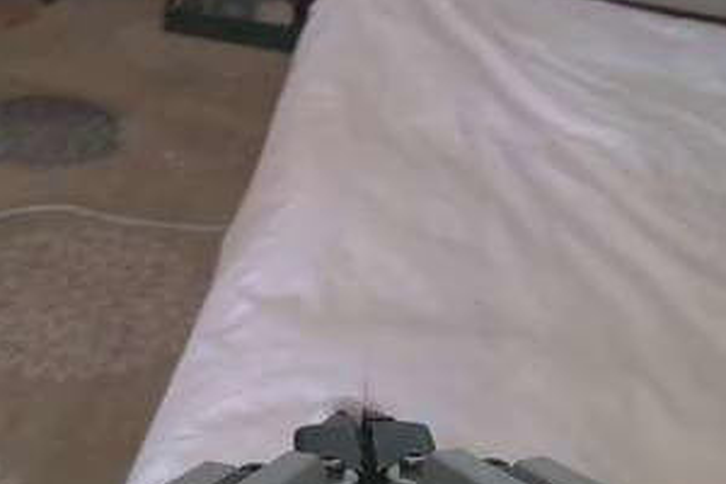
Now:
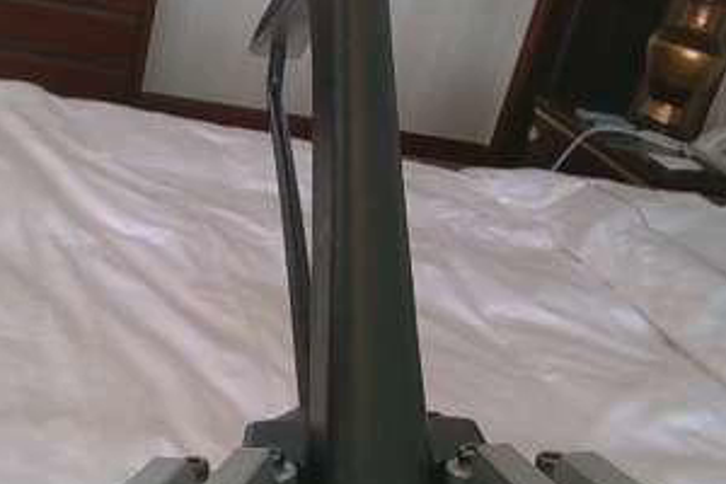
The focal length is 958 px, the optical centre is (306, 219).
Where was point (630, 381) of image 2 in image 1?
out of view
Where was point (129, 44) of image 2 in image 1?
out of view
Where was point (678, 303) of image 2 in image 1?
out of view
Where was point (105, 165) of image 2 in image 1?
[542, 55]
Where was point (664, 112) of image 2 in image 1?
out of view
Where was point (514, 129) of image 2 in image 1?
out of view
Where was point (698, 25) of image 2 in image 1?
out of view
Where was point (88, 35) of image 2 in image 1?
out of view
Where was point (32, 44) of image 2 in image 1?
out of view
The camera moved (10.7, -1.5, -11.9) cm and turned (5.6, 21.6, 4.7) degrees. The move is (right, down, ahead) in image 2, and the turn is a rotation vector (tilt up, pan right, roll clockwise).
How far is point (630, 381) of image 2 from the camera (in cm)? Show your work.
Same point in image 1: out of view, so can't triangulate
Depth: about 116.1 cm
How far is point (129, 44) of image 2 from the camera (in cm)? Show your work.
Same point in image 1: out of view, so can't triangulate
Depth: about 306.3 cm
